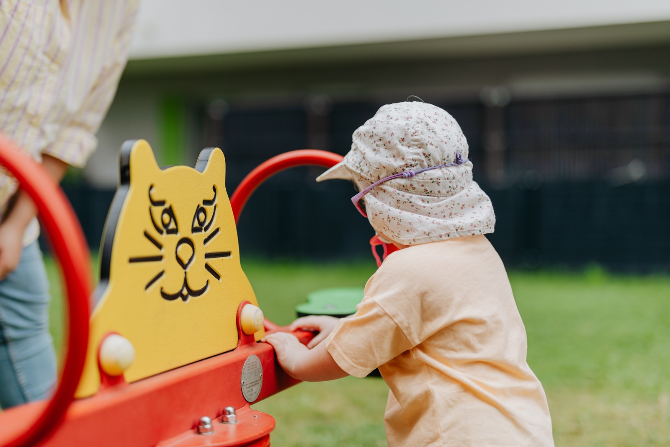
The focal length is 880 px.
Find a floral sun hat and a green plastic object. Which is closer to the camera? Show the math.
Floral sun hat: pixel (421, 191), depth ≈ 127.6 cm
Green plastic object: pixel (331, 301), depth ≈ 165.0 cm
Compare the depths: 127.6 < 165.0
Answer: floral sun hat
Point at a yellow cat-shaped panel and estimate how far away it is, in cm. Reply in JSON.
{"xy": [167, 266], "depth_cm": 117.1}
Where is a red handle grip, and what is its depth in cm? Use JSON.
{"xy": [274, 169], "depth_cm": 156.1}
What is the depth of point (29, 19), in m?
1.333
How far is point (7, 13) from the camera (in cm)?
130.2
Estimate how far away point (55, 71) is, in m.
1.409
